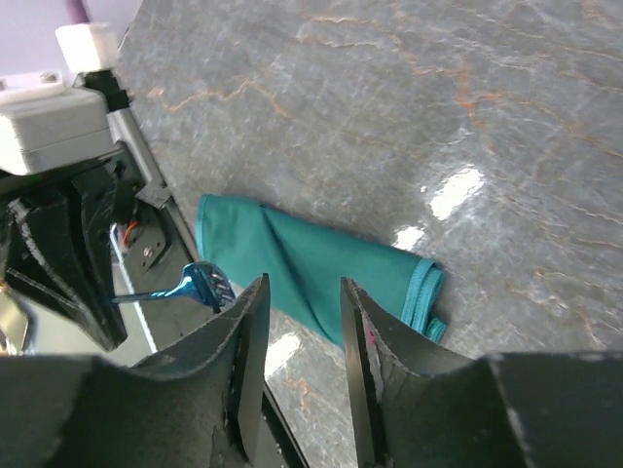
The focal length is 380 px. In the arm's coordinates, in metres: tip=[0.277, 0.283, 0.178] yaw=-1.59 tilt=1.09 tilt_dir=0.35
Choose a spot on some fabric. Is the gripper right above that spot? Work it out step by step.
Fabric: pixel (251, 239)
Where the gripper would land: (424, 282)
Error right in the picture ≈ -0.167 m
Error up in the picture ≈ 0.041 m
Picture right, in the arm's axes = (cos(yaw), sin(yaw)) = (cos(-1.59), sin(-1.59)) = (-0.019, -1.000)
Picture up, in the arm's axes = (-sin(yaw), cos(yaw)) = (1.000, -0.019)
Move = error right × picture right + error up × picture up = -0.167 × (-0.019, -1.000) + 0.041 × (1.000, -0.019) = (0.044, 0.166) m
Target = tip + move = (0.277, 0.283) + (0.044, 0.166) = (0.321, 0.449) m
Distance to move = √(0.044² + 0.166²) = 0.172 m
Lined up (within 0.02 m)? 0.172 ≥ 0.02, so no
